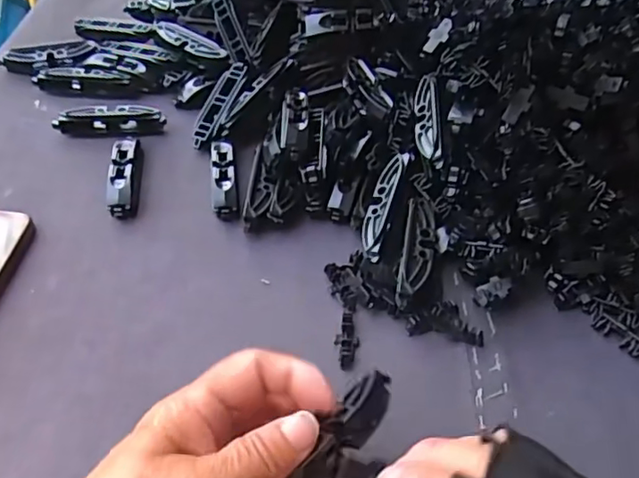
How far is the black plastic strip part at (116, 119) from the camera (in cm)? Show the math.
Edges: (52, 120), (166, 120)
Physical size ≈ 8.9 cm
Apparent size = 166 - 52 = 114 px
Focal length ≈ 590 px
Depth = focal length × physical size / apparent size = 590 × 8.9 / 114 = 46.1 cm
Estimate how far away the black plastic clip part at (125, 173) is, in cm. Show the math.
Edges: (129, 137), (119, 219)
Physical size ≈ 5.8 cm
Apparent size = √((129 - 119)² + (219 - 137)²) = 83 px
Depth = focal length × physical size / apparent size = 590 × 5.8 / 83 = 41.2 cm
